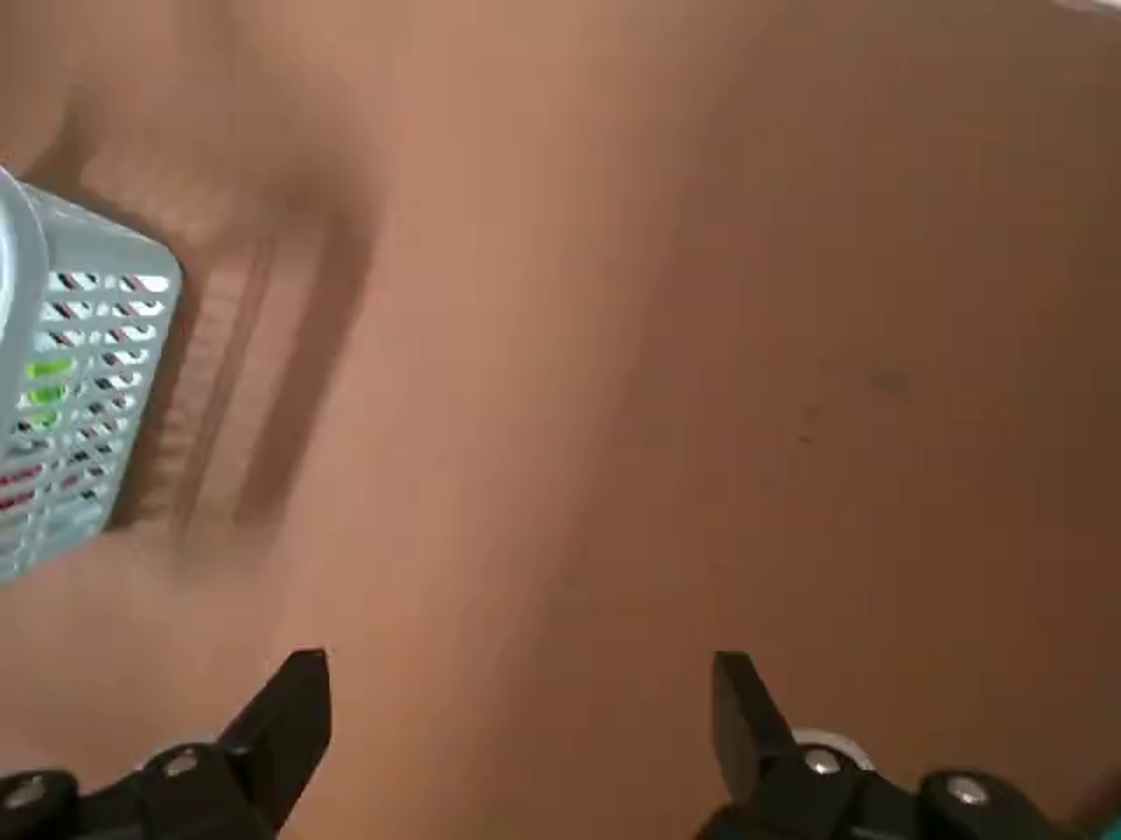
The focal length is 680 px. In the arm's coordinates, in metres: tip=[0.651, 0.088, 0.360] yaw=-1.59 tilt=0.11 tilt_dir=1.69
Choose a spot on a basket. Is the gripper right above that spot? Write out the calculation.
Basket: pixel (79, 403)
Spot straight below the gripper: (605, 434)
Offset right in the image: about -0.353 m
Offset up in the image: about 0.029 m
Image right, in the arm's axes = (cos(yaw), sin(yaw)) = (cos(-1.59), sin(-1.59)) = (-0.019, -1.000)
Image up, in the arm's axes = (-sin(yaw), cos(yaw)) = (1.000, -0.019)
Move = offset right * image right + offset up * image up = -0.353 * (-0.019, -1.000) + 0.029 * (1.000, -0.019) = (0.036, 0.352) m
Target = tip + move = (0.651, 0.088) + (0.036, 0.352) = (0.687, 0.440) m
Length of the move = sqrt(0.036^2 + 0.352^2) = 0.354 m
Lined up (within 0.02 m)? 0.354 >= 0.02, so no
